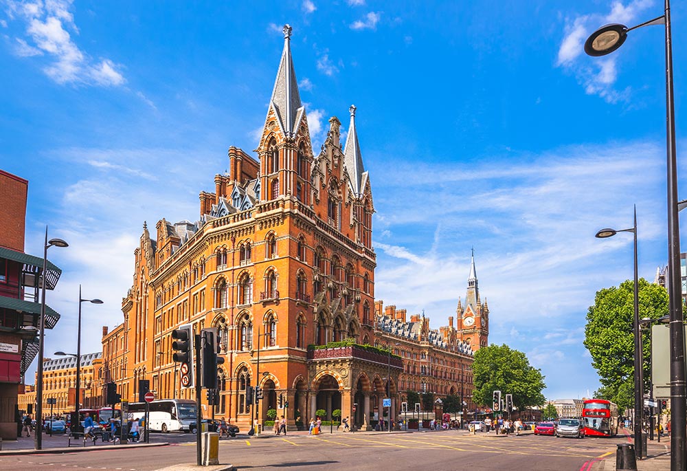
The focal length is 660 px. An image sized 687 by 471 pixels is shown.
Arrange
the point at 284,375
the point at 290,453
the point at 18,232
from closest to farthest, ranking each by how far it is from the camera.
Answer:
the point at 290,453 < the point at 18,232 < the point at 284,375

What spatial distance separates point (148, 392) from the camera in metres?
35.6

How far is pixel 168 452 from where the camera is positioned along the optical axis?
2780 centimetres

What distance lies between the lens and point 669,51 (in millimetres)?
11594

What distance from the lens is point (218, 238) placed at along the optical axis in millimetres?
62781

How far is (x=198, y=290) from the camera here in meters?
66.0

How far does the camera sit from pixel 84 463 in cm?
2109

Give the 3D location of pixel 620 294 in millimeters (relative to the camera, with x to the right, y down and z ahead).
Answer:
(23400, 5000, 55625)

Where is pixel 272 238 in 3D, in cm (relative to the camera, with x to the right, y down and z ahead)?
(-629, 24, 5812)

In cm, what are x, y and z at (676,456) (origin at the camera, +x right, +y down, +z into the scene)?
(517, 344, 1022)

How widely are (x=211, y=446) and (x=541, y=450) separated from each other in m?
18.9

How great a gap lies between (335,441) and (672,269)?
2940 centimetres

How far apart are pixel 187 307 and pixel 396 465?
174 feet

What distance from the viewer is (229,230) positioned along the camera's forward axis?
61469 millimetres

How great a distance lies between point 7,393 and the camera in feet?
122

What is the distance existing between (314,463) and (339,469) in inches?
90.7

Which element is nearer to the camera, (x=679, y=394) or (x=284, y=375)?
(x=679, y=394)

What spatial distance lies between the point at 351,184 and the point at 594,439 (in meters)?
36.3

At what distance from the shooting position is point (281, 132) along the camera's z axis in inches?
2345

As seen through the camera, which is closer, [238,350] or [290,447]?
[290,447]

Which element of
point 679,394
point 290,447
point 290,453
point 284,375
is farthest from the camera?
point 284,375

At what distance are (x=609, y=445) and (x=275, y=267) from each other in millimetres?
30238

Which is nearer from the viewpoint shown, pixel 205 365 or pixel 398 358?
pixel 205 365
